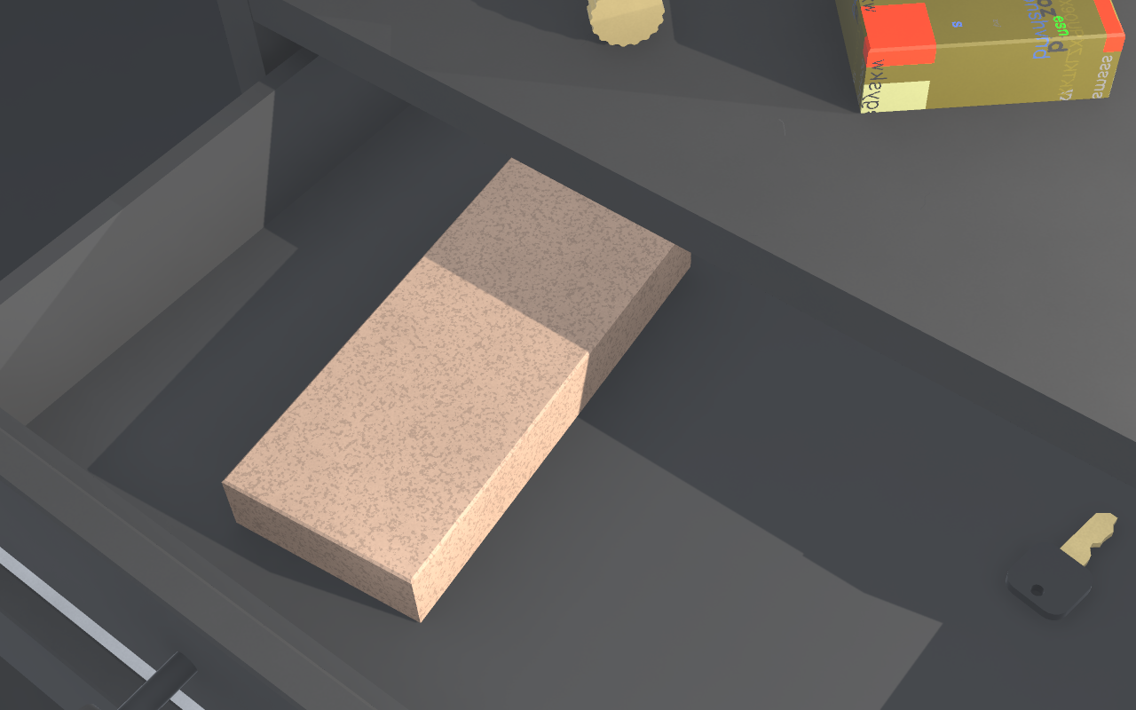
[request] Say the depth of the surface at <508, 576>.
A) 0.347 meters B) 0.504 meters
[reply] B)
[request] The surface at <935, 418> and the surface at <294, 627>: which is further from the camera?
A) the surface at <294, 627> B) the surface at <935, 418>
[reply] B)
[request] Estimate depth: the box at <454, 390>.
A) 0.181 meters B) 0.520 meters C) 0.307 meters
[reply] B)
